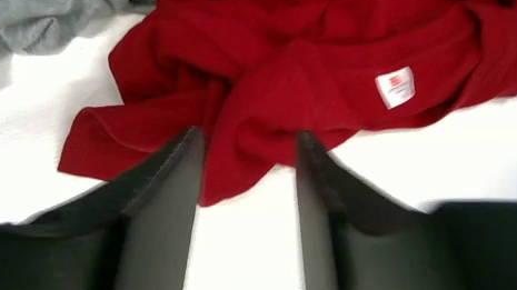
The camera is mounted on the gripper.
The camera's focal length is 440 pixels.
**how far is the small white label at (396, 86) away from the gripper tips
A rough figure will do. Tell me briefly.**
The small white label at (396, 86) is 19 centimeters away.

